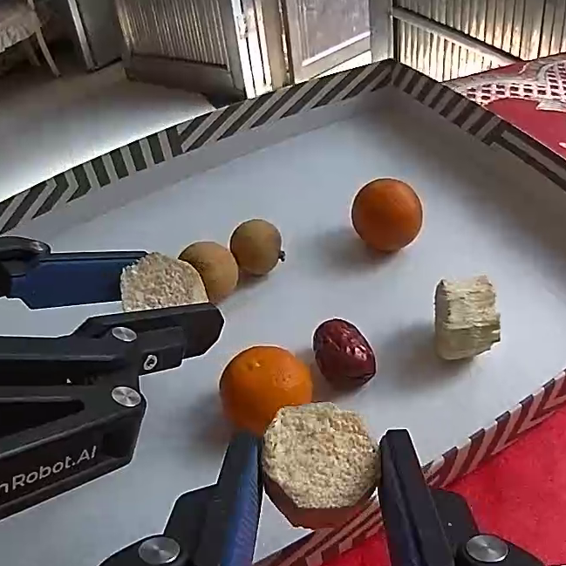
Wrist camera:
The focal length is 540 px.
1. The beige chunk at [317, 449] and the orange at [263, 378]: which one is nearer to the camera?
The beige chunk is the nearer one.
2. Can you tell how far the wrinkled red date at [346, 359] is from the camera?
Estimated at 0.194 m.
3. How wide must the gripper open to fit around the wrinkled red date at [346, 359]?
Maybe 0.020 m.
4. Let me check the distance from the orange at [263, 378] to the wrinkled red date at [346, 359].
Around 0.033 m.
